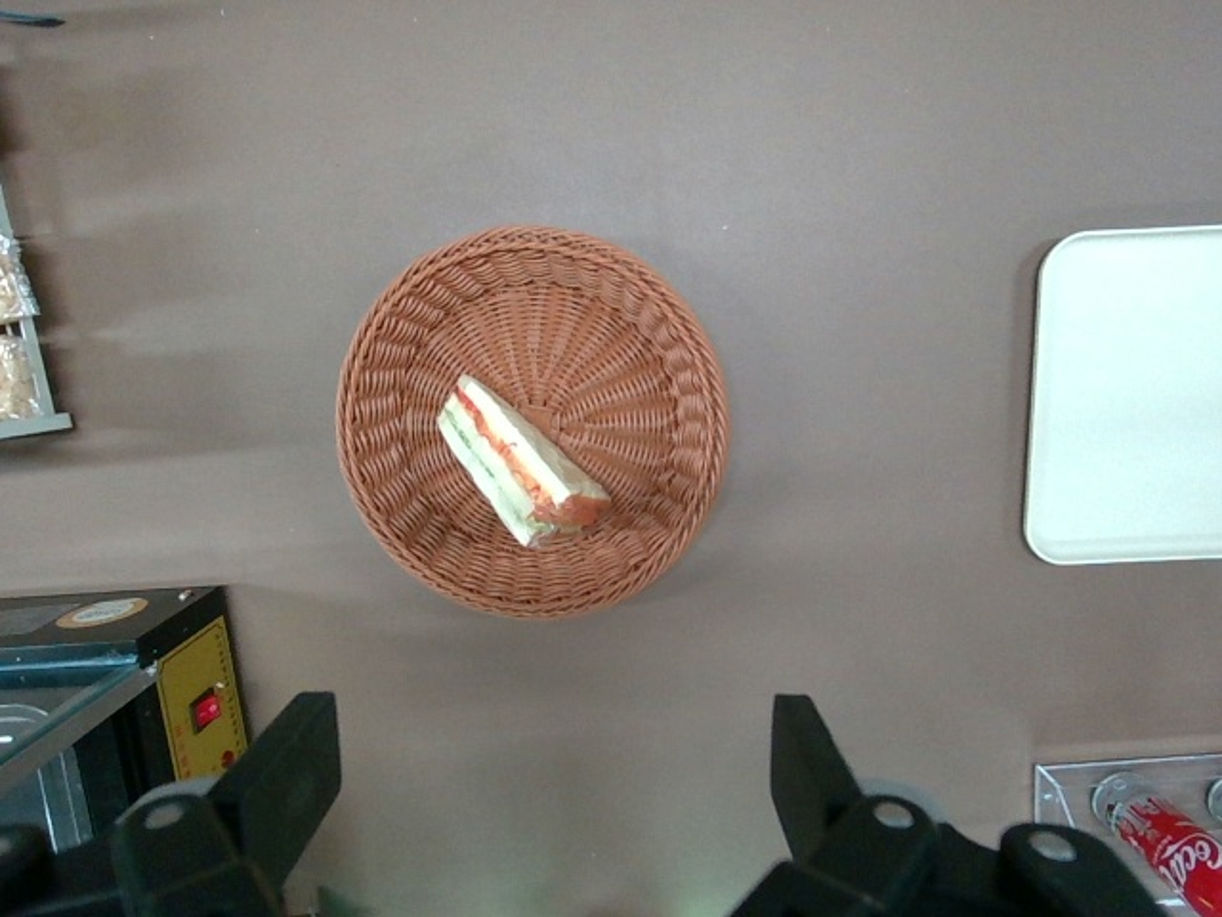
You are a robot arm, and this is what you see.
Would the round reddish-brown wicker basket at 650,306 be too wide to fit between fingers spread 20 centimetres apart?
yes
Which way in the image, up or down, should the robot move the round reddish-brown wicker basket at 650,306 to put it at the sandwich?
down
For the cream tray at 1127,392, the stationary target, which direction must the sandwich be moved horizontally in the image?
right
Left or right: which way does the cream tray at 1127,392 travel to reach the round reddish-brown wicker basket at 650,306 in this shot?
left
